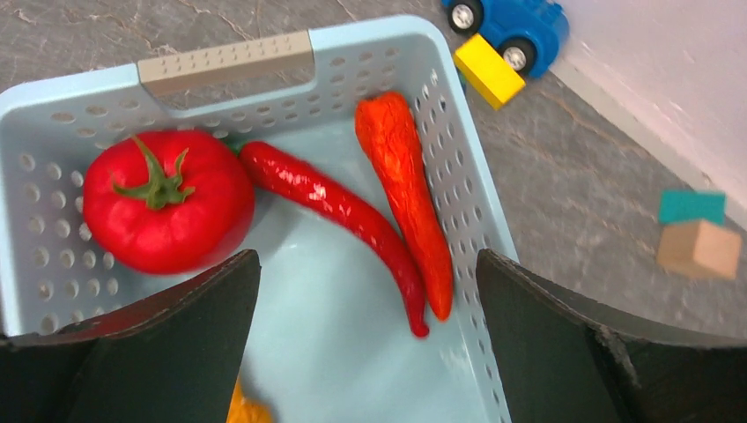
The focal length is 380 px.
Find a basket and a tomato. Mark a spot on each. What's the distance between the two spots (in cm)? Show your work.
Basket: at (225, 56), depth ~ 17.5 cm
Tomato: at (164, 211), depth ~ 18.0 cm
Offset across the image ~ 7.8 cm
Depth offset = 18.0 - 17.5 = 0.5 cm
Total distance = sqrt(offset across the image**2 + depth offset**2) = sqrt(7.8**2 + 0.5**2) = 7.8 cm
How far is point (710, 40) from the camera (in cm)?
23.6
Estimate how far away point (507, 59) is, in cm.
27.3
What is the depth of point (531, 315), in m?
0.098
